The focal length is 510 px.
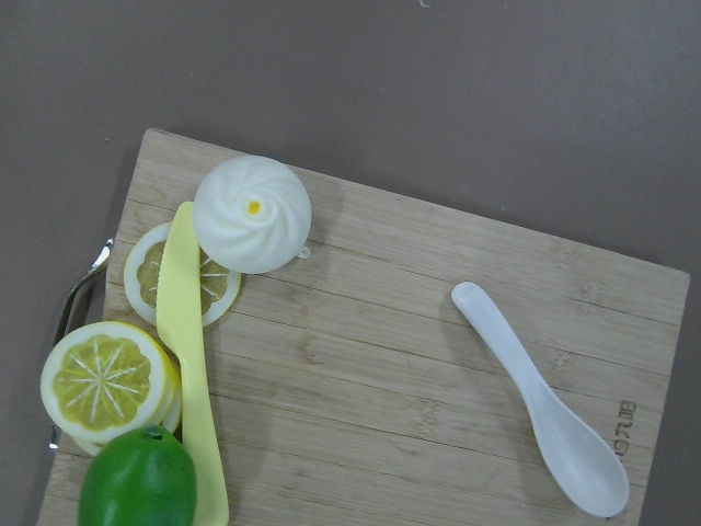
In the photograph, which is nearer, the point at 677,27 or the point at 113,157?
the point at 113,157

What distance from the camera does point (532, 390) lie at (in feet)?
0.905

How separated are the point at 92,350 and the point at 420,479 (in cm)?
18.6

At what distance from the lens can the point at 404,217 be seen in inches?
11.36

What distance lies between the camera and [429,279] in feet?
0.950

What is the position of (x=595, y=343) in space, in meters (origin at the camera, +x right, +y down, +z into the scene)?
(0.145, 0.046, 0.302)

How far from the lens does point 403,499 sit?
0.283 metres

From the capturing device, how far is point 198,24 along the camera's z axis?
293 millimetres

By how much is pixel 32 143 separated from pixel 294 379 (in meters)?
0.194

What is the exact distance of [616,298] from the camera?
30.4 centimetres

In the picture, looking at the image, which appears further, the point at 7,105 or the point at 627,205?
the point at 627,205

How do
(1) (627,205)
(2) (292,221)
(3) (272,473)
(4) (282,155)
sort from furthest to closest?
(1) (627,205) > (4) (282,155) > (3) (272,473) > (2) (292,221)

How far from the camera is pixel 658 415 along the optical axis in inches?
12.01

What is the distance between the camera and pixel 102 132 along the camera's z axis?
0.284 m

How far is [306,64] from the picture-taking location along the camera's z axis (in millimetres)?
300

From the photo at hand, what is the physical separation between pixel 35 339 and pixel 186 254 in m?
0.098

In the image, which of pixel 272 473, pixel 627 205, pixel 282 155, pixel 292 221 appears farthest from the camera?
pixel 627 205

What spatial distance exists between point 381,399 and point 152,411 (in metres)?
0.119

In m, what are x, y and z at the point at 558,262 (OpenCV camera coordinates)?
(0.122, -0.002, 0.300)

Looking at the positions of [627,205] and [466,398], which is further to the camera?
[627,205]

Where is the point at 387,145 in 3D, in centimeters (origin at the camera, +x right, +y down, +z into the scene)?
(2.2, -7.2, 30.4)

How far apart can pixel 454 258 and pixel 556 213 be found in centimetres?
7.8

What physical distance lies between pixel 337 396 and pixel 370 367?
2.4cm
